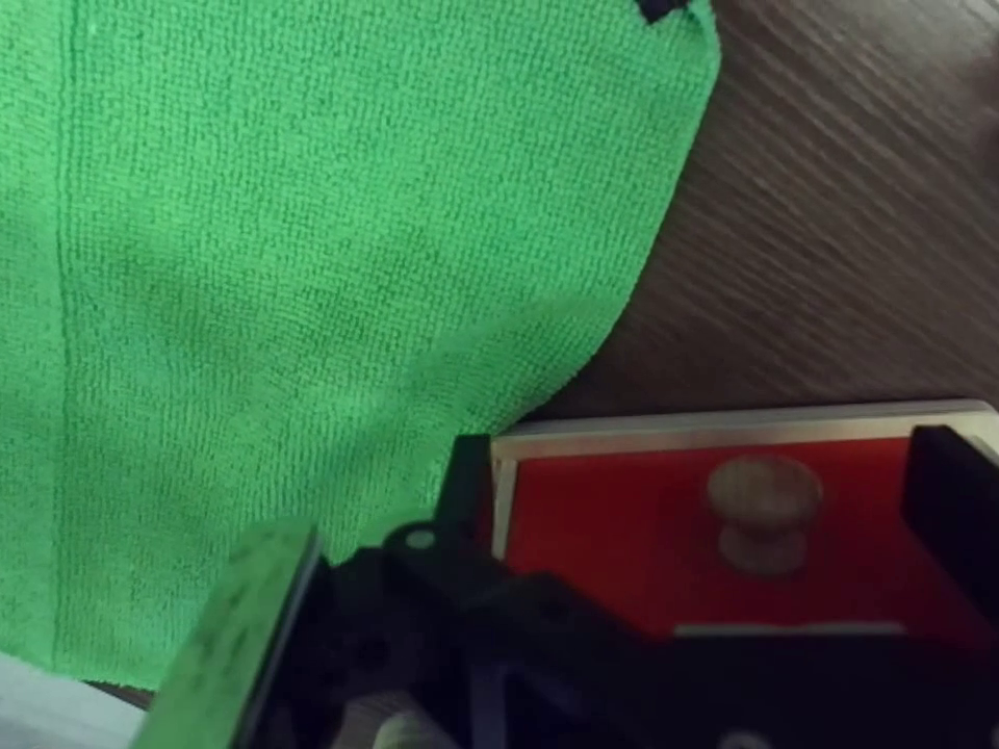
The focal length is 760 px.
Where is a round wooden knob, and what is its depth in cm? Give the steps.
Pixel: (765, 499)
Opposite edges: (713, 514), (817, 514)
Apparent size = 817 - 713 = 104 px
Actual size ≈ 2.3 cm
Depth = focal length * actual size / apparent size = 760 * 2.3 / 104 = 16.8 cm
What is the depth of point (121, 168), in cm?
19.1
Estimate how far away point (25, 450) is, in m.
0.224
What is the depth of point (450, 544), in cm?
11.3
